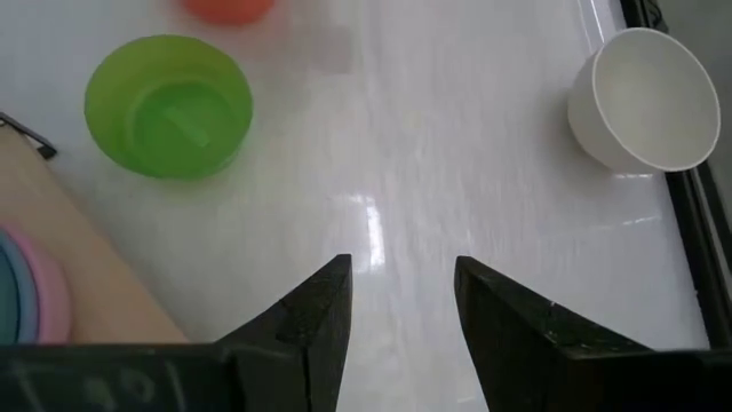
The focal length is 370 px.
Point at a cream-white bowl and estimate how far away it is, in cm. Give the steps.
Location: (643, 97)
Endpoints: (594, 158), (697, 60)
Size in pixels = √((697 - 594)² + (158 - 60)²) = 142 px
True size ≈ 15.3 cm
Distance = focal length · true size / size in pixels = 370 · 15.3 / 142 = 39.9 cm
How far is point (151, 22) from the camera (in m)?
0.34
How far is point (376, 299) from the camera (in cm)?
32.7
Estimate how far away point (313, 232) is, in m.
0.33
